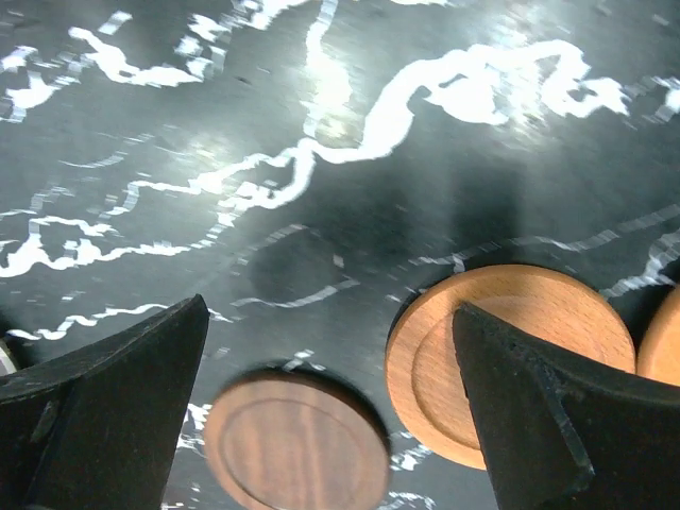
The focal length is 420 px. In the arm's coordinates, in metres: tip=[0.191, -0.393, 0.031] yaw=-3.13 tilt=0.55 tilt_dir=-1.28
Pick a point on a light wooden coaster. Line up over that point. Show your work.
Light wooden coaster: pixel (542, 302)
Where the gripper would land: (335, 291)
Gap right in the image ≈ 0.073 m
Gap up in the image ≈ 0.005 m, after correcting for the viewing angle (in raw pixels, the point is below the landing spot)
Image right, in the arm's axes = (cos(yaw), sin(yaw)) = (cos(-3.13), sin(-3.13)) = (-1.000, -0.012)
Image up, in the arm's axes = (-sin(yaw), cos(yaw)) = (0.012, -1.000)
Move = gap right * image right + gap up * image up = 0.073 * (-1.000, -0.012) + 0.005 * (0.012, -1.000) = (-0.073, -0.006) m
Target = tip + move = (0.191, -0.393) + (-0.073, -0.006) = (0.118, -0.399) m
Length of the move = sqrt((-0.073)^2 + (-0.006)^2) = 0.073 m
Lined up before moving (within 0.02 m)? 0.073 >= 0.02, so no
